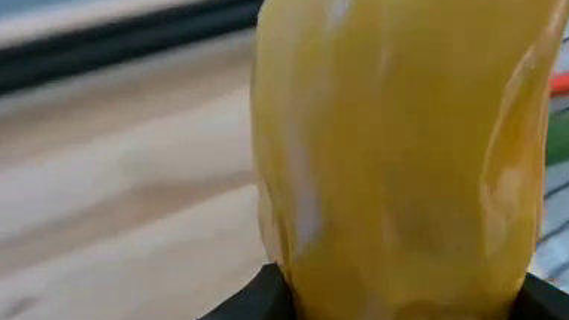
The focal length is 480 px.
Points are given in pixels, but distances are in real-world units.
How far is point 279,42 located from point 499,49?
0.122 feet

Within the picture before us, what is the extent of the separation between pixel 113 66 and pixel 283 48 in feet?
0.830

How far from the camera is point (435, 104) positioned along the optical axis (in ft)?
0.243

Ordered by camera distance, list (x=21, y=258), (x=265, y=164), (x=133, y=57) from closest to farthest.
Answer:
(x=265, y=164)
(x=21, y=258)
(x=133, y=57)

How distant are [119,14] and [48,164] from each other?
0.100 meters

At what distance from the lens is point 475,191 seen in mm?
78

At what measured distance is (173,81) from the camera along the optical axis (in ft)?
1.055

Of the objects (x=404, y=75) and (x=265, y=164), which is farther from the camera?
(x=265, y=164)

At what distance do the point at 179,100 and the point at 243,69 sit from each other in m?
0.046

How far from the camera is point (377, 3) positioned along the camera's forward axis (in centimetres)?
7.3

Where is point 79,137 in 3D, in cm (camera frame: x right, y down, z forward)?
(-11.7, -1.2, 30.5)

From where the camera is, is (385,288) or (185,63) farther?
(185,63)

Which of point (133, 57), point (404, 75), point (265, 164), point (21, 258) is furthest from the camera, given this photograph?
point (133, 57)

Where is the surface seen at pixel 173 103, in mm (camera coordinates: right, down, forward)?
(-67, -34, 318)

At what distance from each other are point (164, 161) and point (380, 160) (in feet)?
0.806

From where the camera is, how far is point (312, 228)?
0.289ft

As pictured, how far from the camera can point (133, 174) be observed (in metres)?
0.303

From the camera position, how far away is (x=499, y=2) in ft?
0.230

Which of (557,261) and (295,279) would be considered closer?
(295,279)

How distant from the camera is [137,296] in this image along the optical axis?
0.286m

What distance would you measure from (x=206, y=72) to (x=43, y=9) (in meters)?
0.099

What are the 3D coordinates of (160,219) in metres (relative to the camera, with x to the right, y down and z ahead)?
(-0.072, 0.036, 0.299)

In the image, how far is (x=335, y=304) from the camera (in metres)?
0.090
